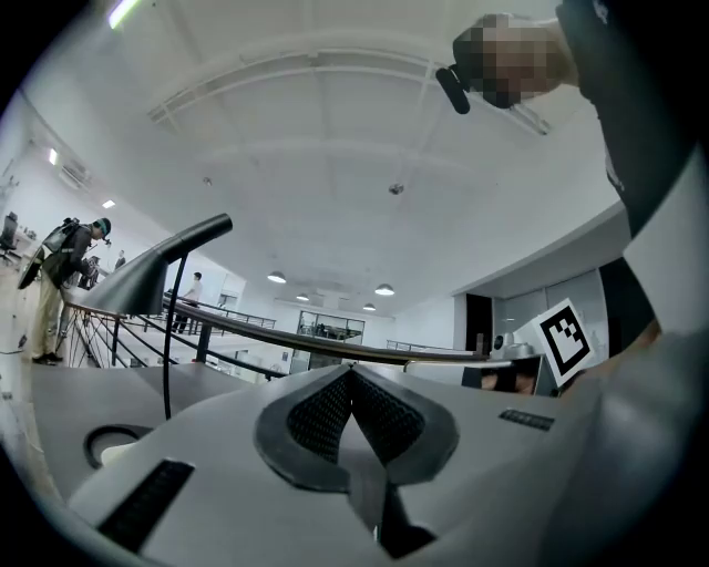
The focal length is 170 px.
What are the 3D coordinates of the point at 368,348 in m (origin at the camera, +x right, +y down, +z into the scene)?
(0.097, 0.350, 0.863)

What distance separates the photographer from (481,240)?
2419 millimetres

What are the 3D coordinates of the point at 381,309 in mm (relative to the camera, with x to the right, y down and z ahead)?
(1280, 1063, 6700)

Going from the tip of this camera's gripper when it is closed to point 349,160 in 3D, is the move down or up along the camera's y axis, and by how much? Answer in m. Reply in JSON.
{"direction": "up", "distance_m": 2.077}

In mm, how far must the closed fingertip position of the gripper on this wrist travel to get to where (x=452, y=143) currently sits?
2994

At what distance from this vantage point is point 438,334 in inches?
150.69

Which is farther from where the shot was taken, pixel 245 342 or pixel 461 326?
pixel 245 342

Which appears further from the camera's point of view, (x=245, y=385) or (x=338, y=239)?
(x=338, y=239)

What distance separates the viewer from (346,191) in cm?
297.9

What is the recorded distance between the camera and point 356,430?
0.467 meters

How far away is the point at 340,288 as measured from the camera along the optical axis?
23.447ft

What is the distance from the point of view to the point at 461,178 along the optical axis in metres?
2.218

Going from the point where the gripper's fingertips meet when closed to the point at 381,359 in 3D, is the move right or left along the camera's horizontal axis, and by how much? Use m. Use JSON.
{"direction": "right", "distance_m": 0.159}

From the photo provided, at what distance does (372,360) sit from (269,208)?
411.5cm

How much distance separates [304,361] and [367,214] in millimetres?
6757

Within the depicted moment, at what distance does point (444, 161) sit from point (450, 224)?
60.40 inches

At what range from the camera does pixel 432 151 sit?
1942 mm

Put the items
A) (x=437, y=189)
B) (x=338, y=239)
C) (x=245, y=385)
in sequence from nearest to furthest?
(x=245, y=385) → (x=437, y=189) → (x=338, y=239)

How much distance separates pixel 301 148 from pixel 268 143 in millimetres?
581

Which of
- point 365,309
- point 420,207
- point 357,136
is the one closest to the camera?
point 357,136

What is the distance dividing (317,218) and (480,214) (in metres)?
3.444

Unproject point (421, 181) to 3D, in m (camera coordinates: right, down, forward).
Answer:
(1.226, -1.772, 2.483)

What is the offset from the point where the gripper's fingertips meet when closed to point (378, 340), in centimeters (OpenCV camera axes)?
(112.8, 226.4, 641.1)

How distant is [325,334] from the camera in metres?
6.561

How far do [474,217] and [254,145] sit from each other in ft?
13.585

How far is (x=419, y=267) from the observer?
4.970 m

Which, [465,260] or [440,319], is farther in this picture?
[440,319]
